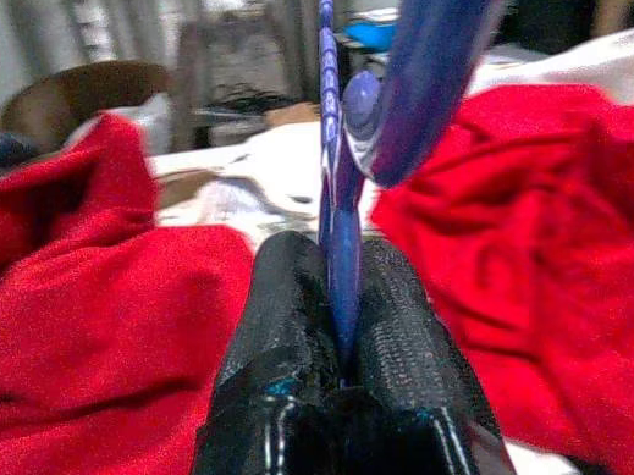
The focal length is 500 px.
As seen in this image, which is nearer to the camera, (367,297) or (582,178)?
(367,297)

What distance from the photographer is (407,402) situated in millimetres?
57

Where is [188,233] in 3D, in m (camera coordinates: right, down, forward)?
(-0.060, -0.001, 0.227)

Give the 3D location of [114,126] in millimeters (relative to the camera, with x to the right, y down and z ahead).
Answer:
(-122, -66, 288)

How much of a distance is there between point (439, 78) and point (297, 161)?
0.36 metres

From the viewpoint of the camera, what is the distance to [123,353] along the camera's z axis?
0.18 meters

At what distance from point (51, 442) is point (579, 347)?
195 millimetres

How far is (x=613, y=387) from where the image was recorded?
0.17m

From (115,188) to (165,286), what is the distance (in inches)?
4.74

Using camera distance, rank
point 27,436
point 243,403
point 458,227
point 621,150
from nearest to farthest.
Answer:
point 243,403
point 27,436
point 621,150
point 458,227

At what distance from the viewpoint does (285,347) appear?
0.202 ft

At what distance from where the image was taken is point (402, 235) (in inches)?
11.35

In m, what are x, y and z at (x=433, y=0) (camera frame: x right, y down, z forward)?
(0.010, -0.021, 0.043)

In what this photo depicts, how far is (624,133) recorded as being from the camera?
210 millimetres

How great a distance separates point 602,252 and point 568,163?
5.5 centimetres

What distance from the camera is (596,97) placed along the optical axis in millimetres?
326

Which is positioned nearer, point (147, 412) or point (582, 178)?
point (147, 412)

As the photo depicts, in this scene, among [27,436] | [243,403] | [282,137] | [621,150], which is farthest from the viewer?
[282,137]

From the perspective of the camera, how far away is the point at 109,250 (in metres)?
0.21

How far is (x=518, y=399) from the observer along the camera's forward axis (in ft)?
0.62

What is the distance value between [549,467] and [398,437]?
155mm

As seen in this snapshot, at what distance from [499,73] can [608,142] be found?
0.19 metres
